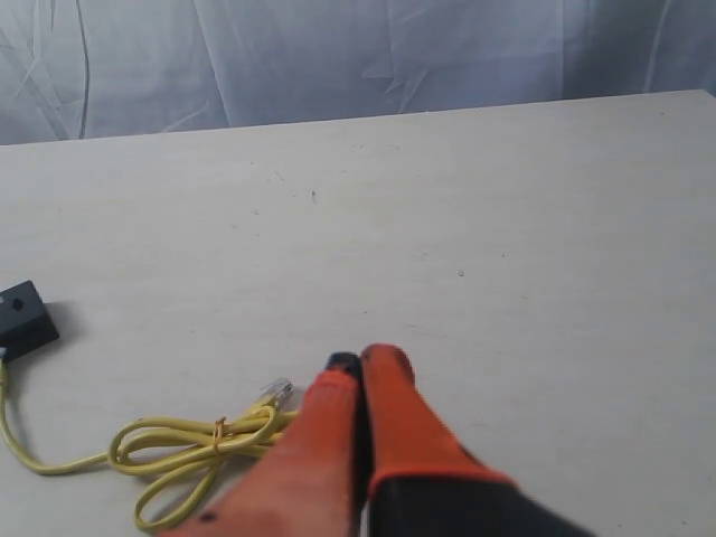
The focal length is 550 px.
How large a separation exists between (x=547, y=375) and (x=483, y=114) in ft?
1.277

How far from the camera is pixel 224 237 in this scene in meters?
0.483

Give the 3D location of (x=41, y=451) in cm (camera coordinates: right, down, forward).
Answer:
(-18.0, 11.7, 31.9)

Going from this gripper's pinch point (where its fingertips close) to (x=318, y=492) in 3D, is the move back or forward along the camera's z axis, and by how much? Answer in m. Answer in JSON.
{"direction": "back", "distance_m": 0.052}

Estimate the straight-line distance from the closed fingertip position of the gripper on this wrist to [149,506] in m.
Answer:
0.219

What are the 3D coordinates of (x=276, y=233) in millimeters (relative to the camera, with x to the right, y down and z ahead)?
(-70, -12, 481)

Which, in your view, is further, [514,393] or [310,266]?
[310,266]

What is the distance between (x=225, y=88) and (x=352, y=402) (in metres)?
0.752

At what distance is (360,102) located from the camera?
0.772 meters

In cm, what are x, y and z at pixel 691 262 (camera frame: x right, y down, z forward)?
(23.7, 1.1, 39.4)

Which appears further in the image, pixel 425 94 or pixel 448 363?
pixel 425 94

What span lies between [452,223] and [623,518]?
25.8 cm

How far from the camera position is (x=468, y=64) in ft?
2.386

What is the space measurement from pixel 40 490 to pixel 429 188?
1.219ft

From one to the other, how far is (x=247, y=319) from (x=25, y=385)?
0.482 ft

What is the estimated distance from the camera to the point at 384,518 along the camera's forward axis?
0.062 m

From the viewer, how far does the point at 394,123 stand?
645 millimetres

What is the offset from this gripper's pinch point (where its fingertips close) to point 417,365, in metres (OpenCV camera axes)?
(0.036, 0.040, 0.223)

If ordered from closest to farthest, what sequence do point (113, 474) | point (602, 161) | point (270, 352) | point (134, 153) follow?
point (113, 474) < point (270, 352) < point (602, 161) < point (134, 153)

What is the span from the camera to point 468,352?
347mm

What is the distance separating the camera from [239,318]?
0.395 meters

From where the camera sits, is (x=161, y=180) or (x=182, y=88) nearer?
(x=161, y=180)

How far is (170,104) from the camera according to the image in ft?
2.624

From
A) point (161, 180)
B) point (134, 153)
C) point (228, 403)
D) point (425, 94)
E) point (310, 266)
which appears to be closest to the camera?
point (228, 403)

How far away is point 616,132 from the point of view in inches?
22.42

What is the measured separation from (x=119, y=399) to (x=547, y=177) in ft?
1.302

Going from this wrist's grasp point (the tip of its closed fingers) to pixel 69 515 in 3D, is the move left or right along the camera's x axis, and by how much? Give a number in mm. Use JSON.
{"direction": "left", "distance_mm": 148}
